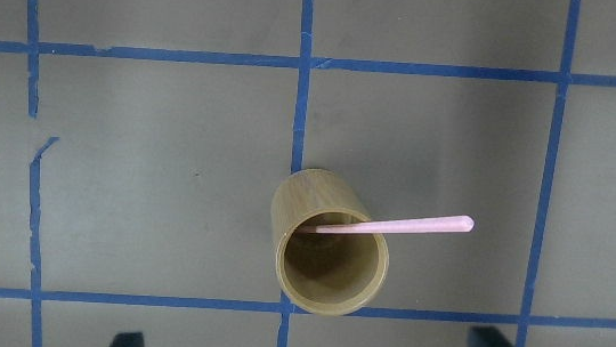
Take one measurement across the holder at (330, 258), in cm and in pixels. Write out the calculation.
Real size ≈ 7.9 cm
Edges: (274, 246), (382, 237)
Size in pixels = √((382 - 274)² + (246 - 237)²) = 108 px
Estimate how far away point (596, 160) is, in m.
0.496
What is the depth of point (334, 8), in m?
0.471
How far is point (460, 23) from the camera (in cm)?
47.4
